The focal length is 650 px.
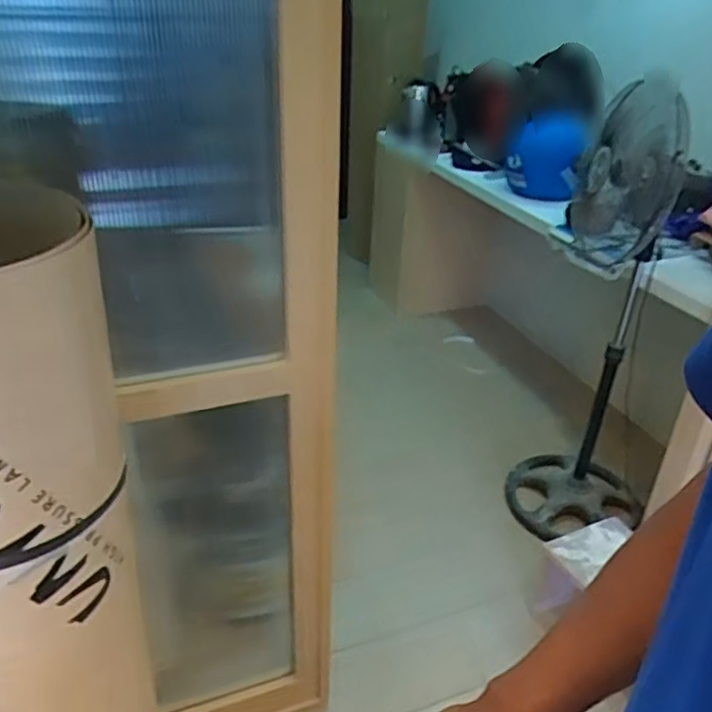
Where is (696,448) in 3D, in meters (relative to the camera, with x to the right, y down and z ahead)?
(0.791, 0.214, 1.518)

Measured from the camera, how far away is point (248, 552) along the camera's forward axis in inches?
58.50

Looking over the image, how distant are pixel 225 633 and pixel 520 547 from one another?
32.40 inches

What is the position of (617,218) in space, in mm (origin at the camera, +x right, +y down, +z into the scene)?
(649, -340, 1620)

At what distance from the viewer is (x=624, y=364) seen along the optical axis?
1.752 metres

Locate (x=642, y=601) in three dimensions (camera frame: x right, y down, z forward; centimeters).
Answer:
(20.2, 17.4, 46.1)

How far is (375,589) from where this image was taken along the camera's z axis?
1.668 metres

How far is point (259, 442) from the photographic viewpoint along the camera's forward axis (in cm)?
142.3

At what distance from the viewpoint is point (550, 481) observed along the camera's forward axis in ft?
6.664

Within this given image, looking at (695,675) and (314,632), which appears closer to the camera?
(695,675)

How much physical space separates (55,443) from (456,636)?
138.6 centimetres

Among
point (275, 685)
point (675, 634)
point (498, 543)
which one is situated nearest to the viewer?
point (675, 634)

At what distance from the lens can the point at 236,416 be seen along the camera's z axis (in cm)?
131.3

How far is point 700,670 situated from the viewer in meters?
0.261

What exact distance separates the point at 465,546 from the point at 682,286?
895 millimetres

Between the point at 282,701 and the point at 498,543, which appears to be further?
the point at 498,543

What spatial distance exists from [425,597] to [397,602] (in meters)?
0.082

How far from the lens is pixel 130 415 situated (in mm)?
960

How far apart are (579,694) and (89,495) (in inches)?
17.84

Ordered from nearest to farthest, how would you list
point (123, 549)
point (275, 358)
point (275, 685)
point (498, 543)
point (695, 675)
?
point (695, 675) → point (123, 549) → point (275, 358) → point (275, 685) → point (498, 543)

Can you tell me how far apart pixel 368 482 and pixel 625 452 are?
794 millimetres

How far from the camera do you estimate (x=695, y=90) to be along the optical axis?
150.7cm

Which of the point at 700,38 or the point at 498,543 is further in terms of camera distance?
the point at 498,543
